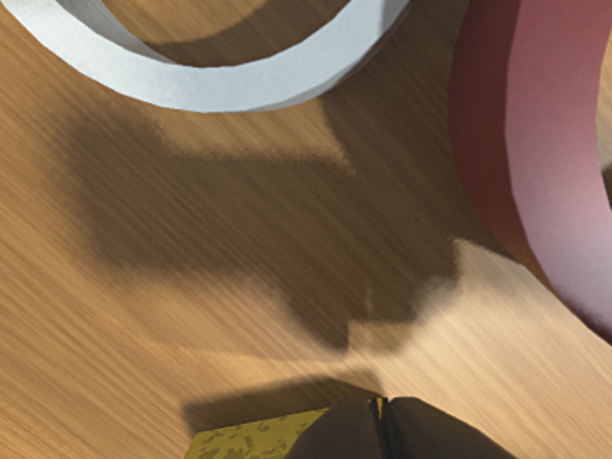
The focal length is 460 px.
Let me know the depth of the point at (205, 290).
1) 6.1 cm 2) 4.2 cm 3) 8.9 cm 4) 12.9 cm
4)
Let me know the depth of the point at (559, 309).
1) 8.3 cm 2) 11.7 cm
2)
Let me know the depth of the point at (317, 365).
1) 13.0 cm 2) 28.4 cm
1)
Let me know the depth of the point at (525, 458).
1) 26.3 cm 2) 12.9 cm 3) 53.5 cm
2)
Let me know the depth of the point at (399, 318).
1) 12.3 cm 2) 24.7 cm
1)
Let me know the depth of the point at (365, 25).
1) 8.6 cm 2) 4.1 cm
1)
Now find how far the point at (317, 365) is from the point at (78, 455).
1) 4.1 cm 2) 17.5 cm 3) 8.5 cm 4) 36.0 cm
3)
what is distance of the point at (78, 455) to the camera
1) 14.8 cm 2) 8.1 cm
1)
